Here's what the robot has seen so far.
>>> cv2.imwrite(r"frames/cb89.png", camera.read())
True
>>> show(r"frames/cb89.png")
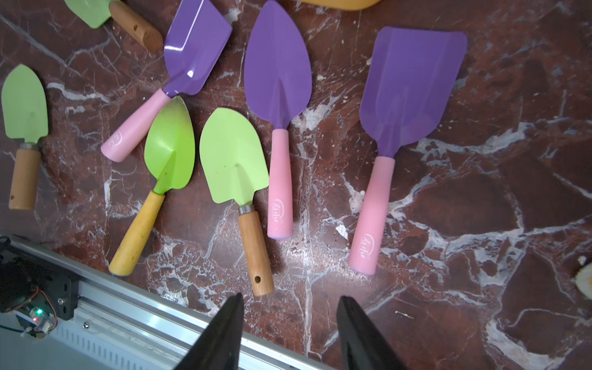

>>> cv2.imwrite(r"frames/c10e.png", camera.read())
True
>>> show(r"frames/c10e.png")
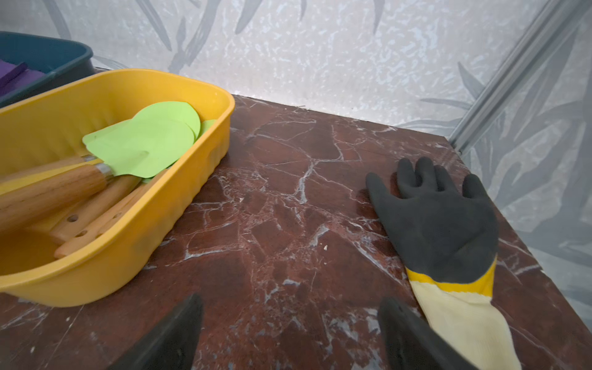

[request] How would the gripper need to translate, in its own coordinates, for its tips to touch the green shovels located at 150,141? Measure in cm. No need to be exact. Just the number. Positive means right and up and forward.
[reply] -16, +2, +17
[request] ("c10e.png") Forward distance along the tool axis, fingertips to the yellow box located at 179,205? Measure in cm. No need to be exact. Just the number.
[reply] 10
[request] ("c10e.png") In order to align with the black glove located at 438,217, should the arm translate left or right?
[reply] right
